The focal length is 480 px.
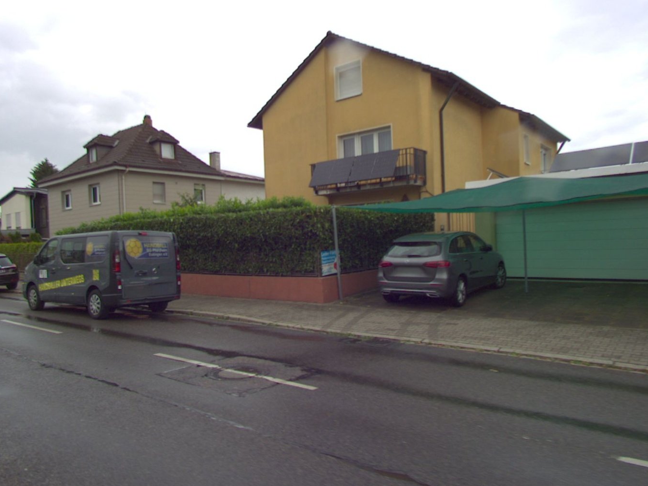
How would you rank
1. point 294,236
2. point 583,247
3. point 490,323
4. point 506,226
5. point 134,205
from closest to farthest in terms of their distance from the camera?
1. point 490,323
2. point 294,236
3. point 583,247
4. point 506,226
5. point 134,205

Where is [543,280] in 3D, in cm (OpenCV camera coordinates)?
(605, 101, 1404)

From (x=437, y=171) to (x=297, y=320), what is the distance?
30.8 ft

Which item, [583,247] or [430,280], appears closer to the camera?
[430,280]

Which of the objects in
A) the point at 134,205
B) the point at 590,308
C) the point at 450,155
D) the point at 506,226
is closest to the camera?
the point at 590,308

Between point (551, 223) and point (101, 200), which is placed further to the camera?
point (101, 200)

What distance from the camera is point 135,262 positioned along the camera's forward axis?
10289mm

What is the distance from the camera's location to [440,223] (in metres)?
17.3

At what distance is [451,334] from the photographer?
837 cm

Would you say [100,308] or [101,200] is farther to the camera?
[101,200]

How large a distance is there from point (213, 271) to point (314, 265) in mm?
3682

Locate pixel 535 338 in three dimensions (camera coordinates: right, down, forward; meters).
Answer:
(3.24, 1.44, 7.79)

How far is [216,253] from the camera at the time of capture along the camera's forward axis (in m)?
13.9

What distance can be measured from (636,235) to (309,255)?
8193mm

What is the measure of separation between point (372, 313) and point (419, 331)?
196 cm

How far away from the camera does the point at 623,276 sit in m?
13.0

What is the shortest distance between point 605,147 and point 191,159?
2607cm

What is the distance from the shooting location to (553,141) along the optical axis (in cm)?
2503

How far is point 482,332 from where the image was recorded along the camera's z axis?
834cm

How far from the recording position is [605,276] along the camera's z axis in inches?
522

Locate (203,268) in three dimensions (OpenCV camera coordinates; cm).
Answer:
(-367, 76, 1431)

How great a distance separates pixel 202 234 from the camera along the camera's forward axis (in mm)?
13728

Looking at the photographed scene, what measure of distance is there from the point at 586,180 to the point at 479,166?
31.1ft
